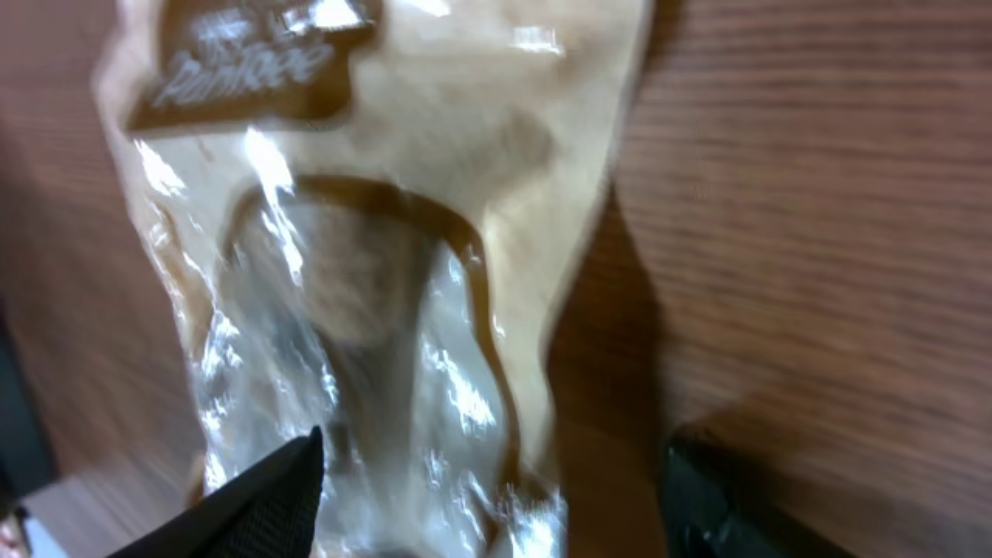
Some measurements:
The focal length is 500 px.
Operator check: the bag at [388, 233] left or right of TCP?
Left.
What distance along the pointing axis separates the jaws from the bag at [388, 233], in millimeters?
16 mm.
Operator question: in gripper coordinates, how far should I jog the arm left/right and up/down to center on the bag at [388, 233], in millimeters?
Left by 19 mm / up by 40 mm.
